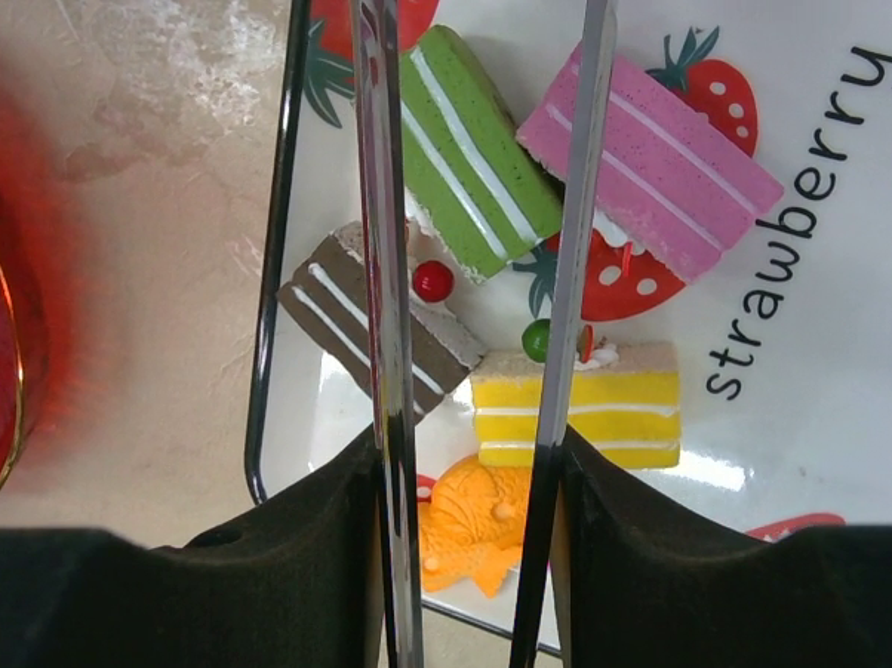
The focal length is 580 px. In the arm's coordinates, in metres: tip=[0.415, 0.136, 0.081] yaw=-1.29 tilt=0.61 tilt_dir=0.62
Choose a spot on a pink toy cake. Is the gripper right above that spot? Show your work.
Pink toy cake: pixel (682, 191)
Going straight down, the gripper lands at: (496, 378)
Offset right in the picture: about 0.051 m
Offset up in the picture: about 0.057 m
Picture right, in the arm's axes = (cos(yaw), sin(yaw)) = (cos(-1.29), sin(-1.29)) = (0.277, -0.961)
Picture up, in the arm's axes = (-sin(yaw), cos(yaw)) = (0.961, 0.277)
Move = offset right * picture right + offset up * picture up = 0.051 * (0.277, -0.961) + 0.057 * (0.961, 0.277) = (0.069, -0.033) m
Target = tip + move = (0.415, 0.136) + (0.069, -0.033) = (0.484, 0.103) m
Length of the move = sqrt(0.069^2 + (-0.033)^2) = 0.076 m
Lined up (within 0.02 m)? 0.076 >= 0.02, so no
